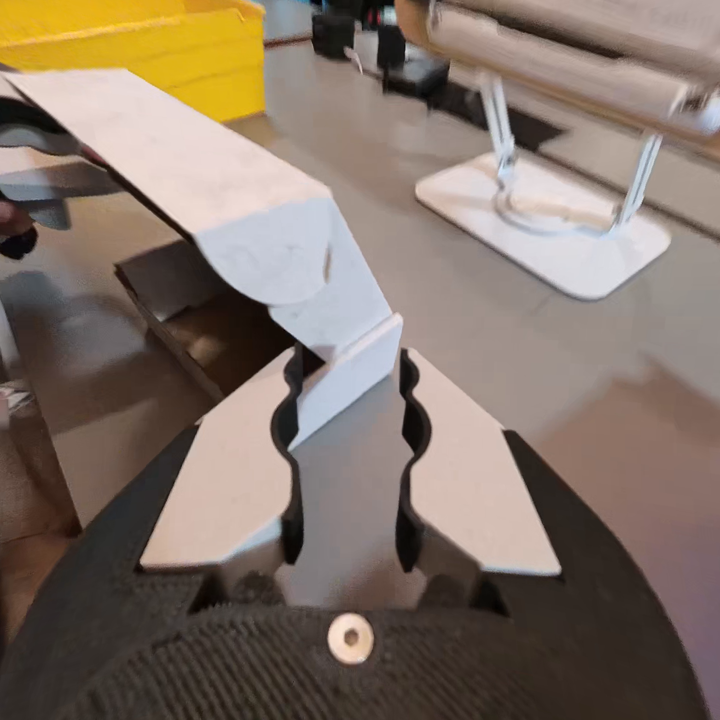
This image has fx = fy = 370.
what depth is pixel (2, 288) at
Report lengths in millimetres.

Pixel (2, 288) is at a depth of 292 mm.

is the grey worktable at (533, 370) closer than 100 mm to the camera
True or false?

false

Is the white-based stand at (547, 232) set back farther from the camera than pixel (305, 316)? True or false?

true

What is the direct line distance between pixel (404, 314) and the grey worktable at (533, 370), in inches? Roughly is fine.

The direct distance between pixel (404, 314) and the grey worktable at (533, 370) works out to 4 in.

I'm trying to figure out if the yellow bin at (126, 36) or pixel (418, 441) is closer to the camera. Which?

Looking at the yellow bin at (126, 36) and pixel (418, 441), what sits nearer the lens is pixel (418, 441).

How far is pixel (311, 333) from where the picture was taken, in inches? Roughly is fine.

Pixel (311, 333) is at a depth of 7 in.

